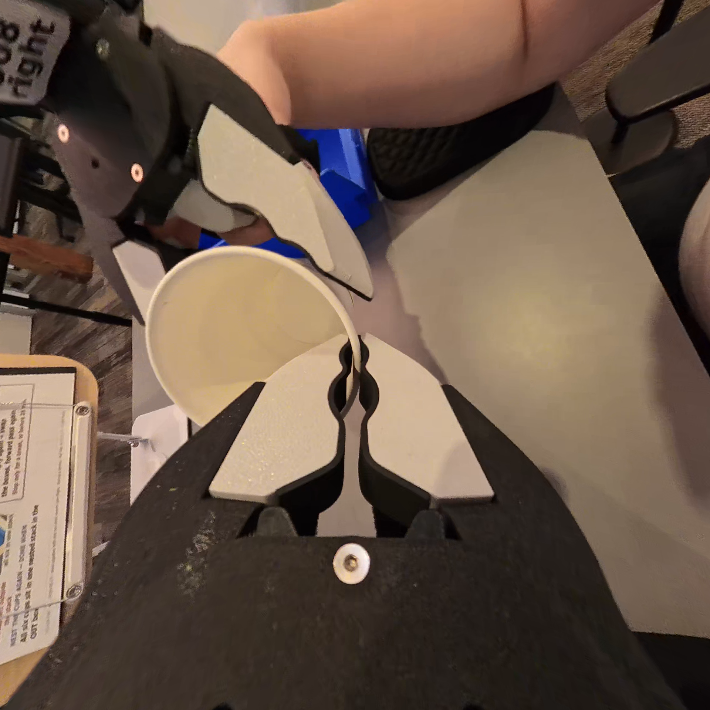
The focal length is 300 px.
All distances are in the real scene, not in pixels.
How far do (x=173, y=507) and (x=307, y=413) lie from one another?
3.6 cm

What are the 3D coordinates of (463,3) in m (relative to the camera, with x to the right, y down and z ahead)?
(0.073, -0.237, 0.201)

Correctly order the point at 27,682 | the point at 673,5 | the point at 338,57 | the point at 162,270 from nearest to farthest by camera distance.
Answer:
the point at 27,682
the point at 162,270
the point at 338,57
the point at 673,5

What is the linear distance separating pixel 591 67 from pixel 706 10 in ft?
2.75

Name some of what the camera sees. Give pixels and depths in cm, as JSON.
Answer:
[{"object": "wooden board", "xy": [87, 459], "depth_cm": 35.2}]

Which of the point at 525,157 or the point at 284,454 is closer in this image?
the point at 284,454

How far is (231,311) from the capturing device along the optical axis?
0.456ft

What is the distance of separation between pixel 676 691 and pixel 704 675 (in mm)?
19

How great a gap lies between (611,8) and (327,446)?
0.34 metres

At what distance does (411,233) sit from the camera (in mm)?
335

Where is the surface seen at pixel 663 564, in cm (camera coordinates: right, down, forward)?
(21.3, 14.5, 20.6)

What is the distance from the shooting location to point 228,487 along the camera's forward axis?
2.54 inches

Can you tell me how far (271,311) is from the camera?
0.15 meters

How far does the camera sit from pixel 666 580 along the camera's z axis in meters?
0.20

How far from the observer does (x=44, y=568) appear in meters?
0.31

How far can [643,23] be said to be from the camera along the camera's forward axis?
0.84 meters

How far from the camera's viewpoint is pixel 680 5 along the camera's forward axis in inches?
20.88

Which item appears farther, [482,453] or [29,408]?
[29,408]
